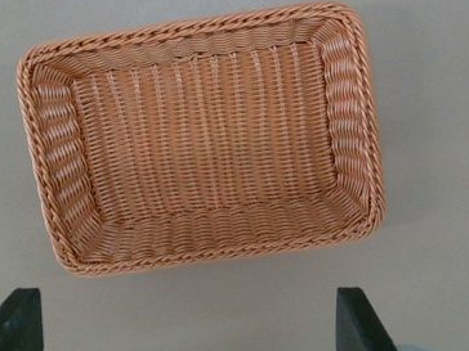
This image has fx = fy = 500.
I need the width of the brown basket.
A: 240 mm
B: 112 mm
A
